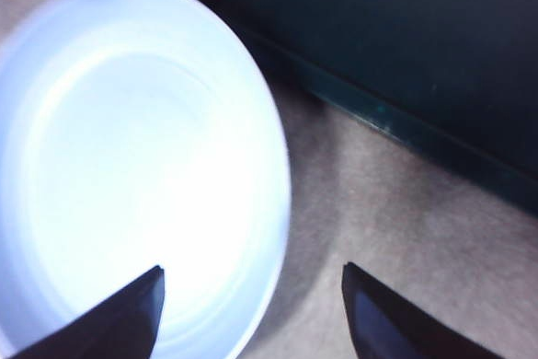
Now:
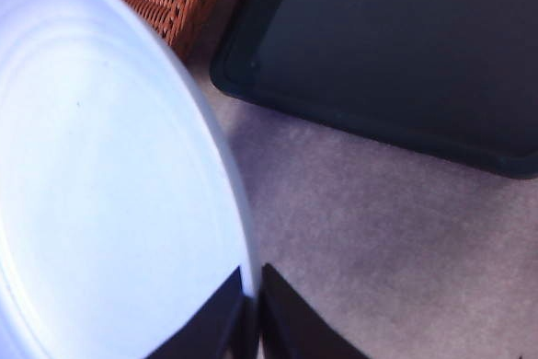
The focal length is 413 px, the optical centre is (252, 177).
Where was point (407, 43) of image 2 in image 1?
out of view
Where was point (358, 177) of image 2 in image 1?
[392, 231]
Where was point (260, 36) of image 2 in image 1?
out of view
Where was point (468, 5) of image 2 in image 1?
out of view
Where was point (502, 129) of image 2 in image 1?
out of view
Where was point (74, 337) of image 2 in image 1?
out of view
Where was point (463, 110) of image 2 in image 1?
out of view
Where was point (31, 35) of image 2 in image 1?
out of view
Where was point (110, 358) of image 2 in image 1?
out of view
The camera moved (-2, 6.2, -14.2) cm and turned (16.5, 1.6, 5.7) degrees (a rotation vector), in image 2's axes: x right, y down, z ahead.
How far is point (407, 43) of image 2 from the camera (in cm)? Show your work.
Same point in image 1: out of view, so can't triangulate
Depth by eye ≈ 30.0 cm
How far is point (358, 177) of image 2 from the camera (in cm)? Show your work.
Same point in image 1: (392, 231)
Lens distortion: small
With the camera's turn undone = (392, 231) rotated by (-16.5, -1.6, -5.7) degrees = (401, 344)
Parallax in y = 344 - 177 = 167 px
Pixels from centre = 344 - 177 = 167 px
Depth = (focal length * move down - pixels from centre * move ahead) / parallax = (413 * 6.2 - 167 * (-14.2)) / 167 = (2560.6 - (-2371.4)) / 167 = 4932 / 167 = 29.5 cm
